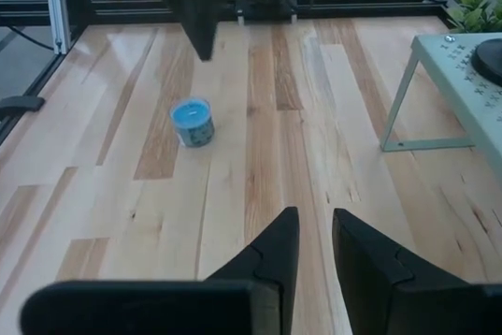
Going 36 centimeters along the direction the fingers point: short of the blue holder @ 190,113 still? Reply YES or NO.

NO

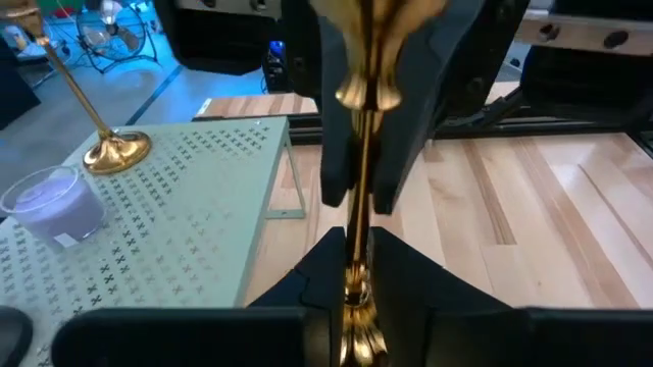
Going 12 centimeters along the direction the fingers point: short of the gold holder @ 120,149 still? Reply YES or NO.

YES

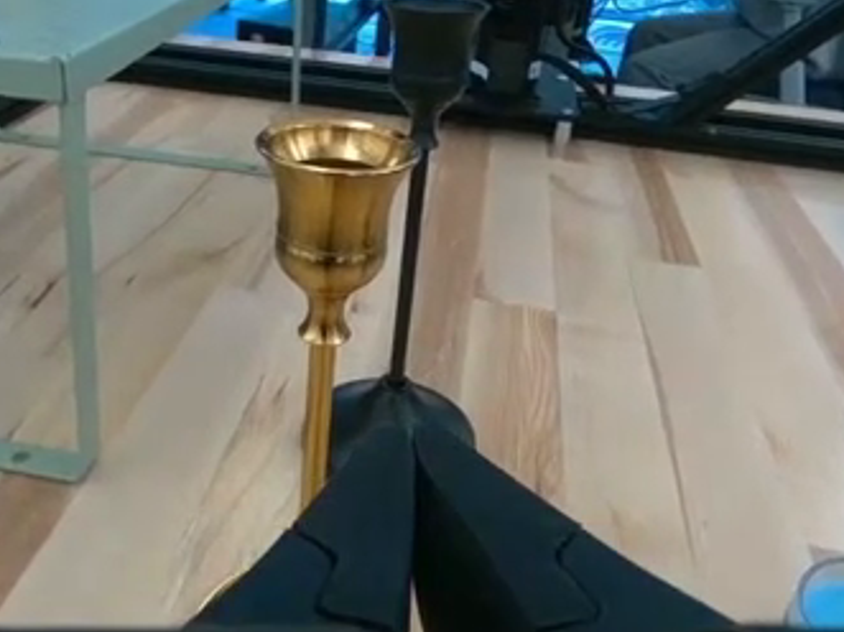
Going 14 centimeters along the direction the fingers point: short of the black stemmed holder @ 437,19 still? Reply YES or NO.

YES

